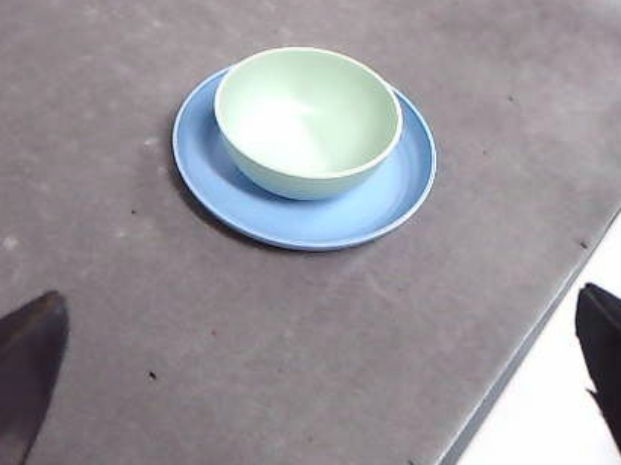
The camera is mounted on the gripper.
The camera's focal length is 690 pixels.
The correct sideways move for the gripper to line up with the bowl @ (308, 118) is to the left.
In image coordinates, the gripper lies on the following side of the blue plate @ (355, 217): left.
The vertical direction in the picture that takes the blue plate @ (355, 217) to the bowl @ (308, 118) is up.
